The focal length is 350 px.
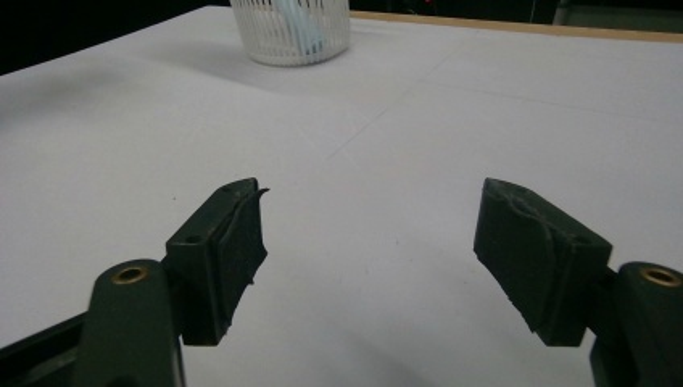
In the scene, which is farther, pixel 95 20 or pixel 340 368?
pixel 95 20

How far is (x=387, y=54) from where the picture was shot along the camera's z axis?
1.200 feet

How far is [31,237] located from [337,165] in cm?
19.0

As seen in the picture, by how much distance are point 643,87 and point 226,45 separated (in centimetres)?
43.0

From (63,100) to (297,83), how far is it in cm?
25.4

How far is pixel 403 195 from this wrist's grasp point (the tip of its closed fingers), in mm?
92

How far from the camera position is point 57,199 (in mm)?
235

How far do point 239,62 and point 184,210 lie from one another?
0.246 m

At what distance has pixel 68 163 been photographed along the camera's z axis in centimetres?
26.8

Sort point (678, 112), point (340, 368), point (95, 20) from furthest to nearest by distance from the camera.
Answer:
point (95, 20) > point (678, 112) > point (340, 368)

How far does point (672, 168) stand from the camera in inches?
7.57

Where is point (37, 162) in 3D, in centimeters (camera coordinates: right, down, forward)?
(-24.0, -2.5, 27.5)

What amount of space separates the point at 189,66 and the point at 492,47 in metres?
0.331

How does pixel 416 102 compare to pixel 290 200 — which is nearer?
pixel 290 200

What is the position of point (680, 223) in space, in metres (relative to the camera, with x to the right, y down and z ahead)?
(0.162, 0.014, 0.166)

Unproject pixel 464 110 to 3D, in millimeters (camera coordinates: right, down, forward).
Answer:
(93, -62, 263)

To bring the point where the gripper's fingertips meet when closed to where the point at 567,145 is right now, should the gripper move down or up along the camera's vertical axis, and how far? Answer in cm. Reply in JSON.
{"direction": "up", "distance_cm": 3.6}

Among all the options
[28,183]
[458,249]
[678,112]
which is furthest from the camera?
[28,183]

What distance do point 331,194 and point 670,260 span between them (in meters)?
0.163

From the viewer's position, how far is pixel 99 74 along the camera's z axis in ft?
1.358

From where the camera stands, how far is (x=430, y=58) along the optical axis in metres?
0.343

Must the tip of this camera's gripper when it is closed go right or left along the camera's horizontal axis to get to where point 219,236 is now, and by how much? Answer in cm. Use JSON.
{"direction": "left", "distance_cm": 3.4}

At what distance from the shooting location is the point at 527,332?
136 mm

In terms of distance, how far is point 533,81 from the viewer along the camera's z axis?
0.284 m

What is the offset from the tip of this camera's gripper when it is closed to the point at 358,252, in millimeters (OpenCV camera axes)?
(0, 23, 61)

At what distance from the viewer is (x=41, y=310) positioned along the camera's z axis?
0.168 meters
